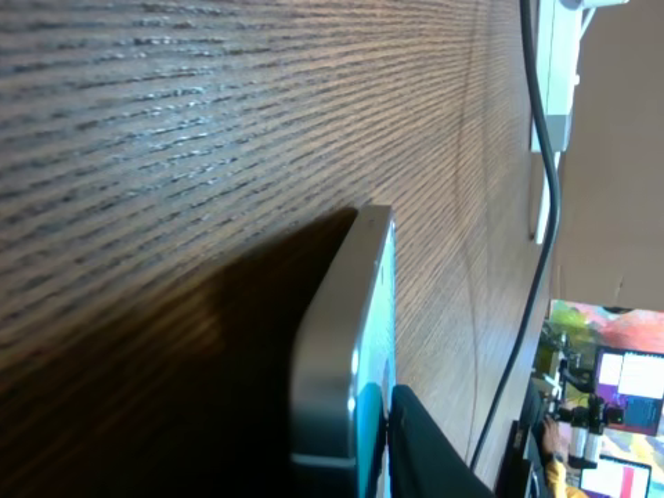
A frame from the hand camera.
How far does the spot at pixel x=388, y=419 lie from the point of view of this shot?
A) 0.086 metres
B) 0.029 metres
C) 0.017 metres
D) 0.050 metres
A
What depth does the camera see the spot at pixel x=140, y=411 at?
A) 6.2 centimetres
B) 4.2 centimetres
A
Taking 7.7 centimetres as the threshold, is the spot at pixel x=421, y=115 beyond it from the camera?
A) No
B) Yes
B
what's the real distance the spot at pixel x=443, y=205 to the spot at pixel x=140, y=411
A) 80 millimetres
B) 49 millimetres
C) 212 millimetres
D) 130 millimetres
D
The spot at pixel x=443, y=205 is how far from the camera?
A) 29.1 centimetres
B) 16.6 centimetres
B
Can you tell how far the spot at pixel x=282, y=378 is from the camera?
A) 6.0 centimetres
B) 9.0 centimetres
B
